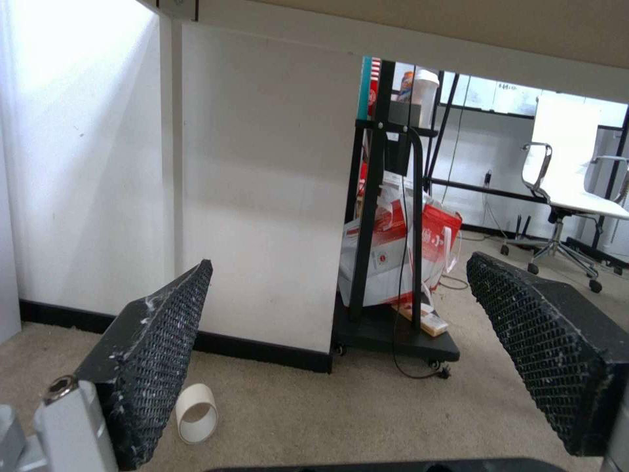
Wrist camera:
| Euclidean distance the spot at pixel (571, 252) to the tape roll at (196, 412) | 101.1 inches |
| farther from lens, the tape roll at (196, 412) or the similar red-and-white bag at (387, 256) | the similar red-and-white bag |
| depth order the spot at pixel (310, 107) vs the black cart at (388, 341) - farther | the black cart at (388, 341) |
